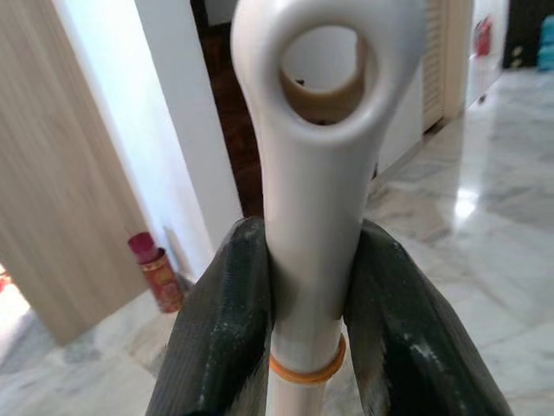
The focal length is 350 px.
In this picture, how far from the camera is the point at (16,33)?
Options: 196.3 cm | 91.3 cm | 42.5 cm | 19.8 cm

91.3 cm

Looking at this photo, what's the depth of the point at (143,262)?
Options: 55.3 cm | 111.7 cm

111.7 cm

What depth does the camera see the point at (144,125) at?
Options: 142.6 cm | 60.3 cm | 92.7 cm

92.7 cm

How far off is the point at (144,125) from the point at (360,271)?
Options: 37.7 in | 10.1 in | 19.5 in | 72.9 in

37.7 in

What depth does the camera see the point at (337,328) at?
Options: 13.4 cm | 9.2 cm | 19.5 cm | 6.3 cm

9.2 cm

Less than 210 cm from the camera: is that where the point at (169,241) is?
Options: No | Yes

Yes

